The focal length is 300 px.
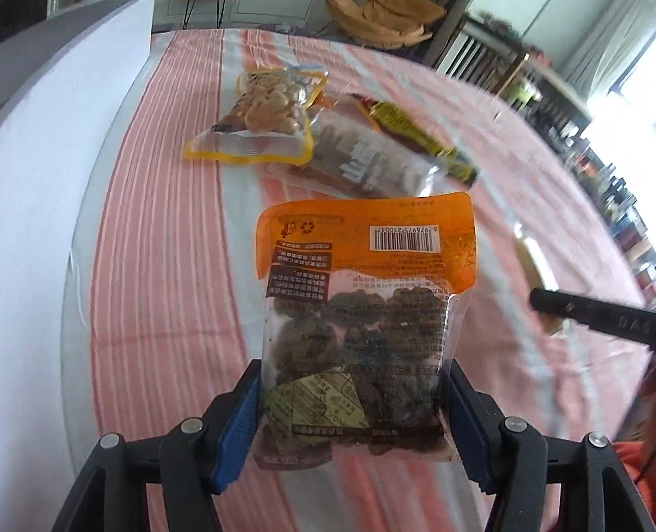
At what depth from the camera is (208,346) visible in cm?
14.2

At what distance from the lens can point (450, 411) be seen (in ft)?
0.291

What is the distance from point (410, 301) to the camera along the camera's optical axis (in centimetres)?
10.2

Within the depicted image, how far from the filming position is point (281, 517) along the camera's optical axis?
10.5 cm

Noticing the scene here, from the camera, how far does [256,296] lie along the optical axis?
0.540ft

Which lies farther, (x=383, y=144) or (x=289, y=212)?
(x=383, y=144)

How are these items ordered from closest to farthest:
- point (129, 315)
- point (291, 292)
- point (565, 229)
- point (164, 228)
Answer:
point (291, 292) → point (129, 315) → point (164, 228) → point (565, 229)

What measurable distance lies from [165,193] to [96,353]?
0.375ft

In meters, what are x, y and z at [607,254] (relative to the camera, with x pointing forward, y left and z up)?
(0.384, -0.517, 0.034)

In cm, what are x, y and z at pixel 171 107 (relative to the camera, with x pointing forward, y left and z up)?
(23.6, 15.3, 15.4)

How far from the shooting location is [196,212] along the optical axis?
0.183 metres

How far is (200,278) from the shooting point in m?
0.161

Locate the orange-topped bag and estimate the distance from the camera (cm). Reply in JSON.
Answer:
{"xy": [362, 303], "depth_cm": 10.4}

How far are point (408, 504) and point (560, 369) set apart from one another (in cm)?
18.8

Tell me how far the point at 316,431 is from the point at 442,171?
27.0cm

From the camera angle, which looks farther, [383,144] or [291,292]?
[383,144]

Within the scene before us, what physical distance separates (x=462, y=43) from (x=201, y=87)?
7.694ft

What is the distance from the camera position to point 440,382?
0.308ft
